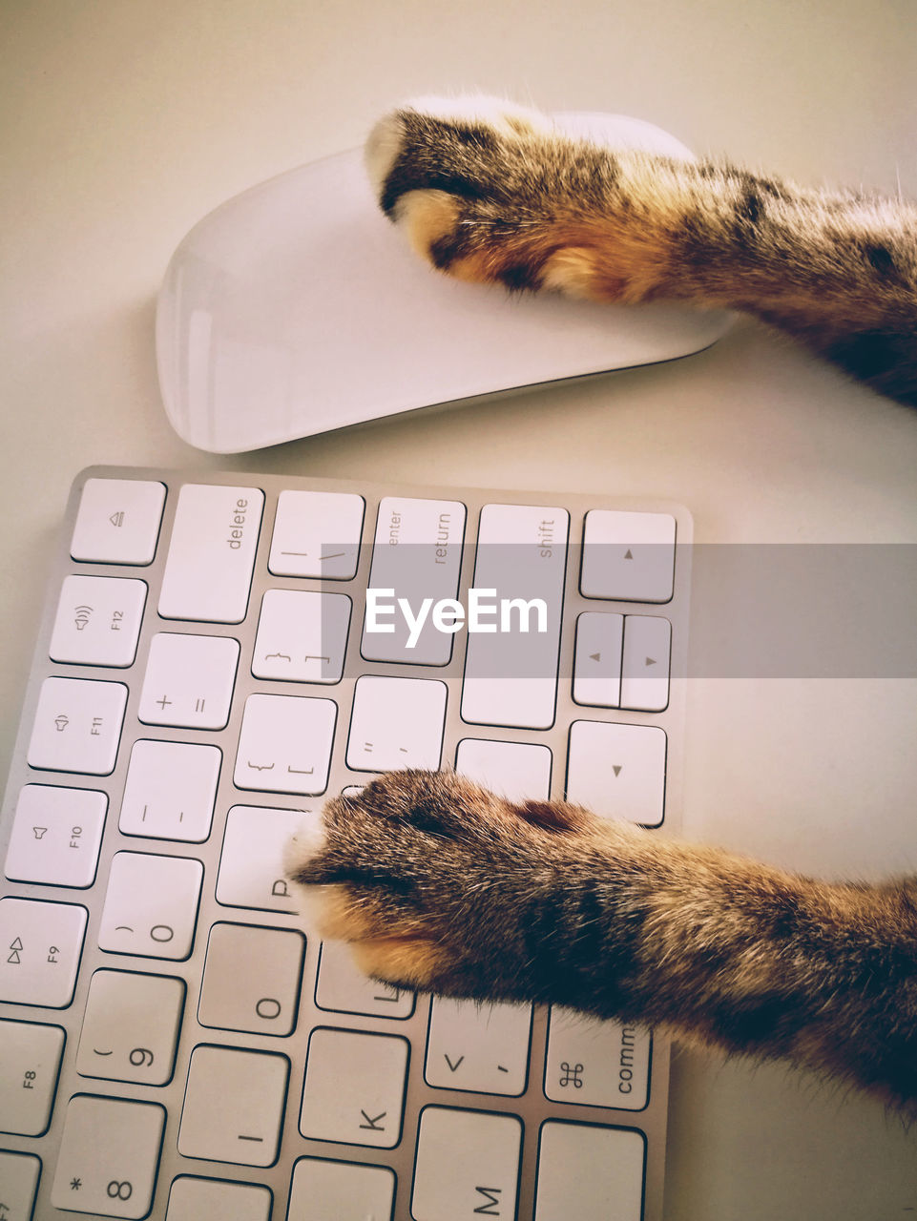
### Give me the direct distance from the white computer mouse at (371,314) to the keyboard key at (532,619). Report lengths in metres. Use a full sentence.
The Euclidean distance from the white computer mouse at (371,314) to the keyboard key at (532,619) measures 0.067m.

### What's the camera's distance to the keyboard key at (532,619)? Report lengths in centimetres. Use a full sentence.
In this image, the depth of the keyboard key at (532,619) is roughly 17.3cm.

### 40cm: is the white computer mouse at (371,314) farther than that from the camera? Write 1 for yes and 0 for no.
0

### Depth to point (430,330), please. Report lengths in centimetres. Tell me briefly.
The camera sees point (430,330) at a depth of 18.5cm.

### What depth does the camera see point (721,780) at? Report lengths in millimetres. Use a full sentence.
Relative to the camera, point (721,780) sits at a depth of 172mm.

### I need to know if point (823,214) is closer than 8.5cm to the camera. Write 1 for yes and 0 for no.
0

